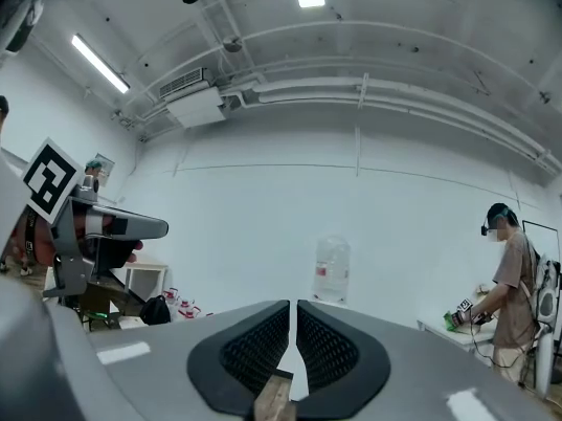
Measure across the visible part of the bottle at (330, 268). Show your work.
True size: about 24.5 cm
Endpoints: (315, 267), (348, 270)
Size in pixels = sqrt((348 - 315)^2 + (270 - 267)^2) = 33 px
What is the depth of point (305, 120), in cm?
181.5
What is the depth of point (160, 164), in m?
2.29
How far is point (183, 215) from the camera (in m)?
1.80
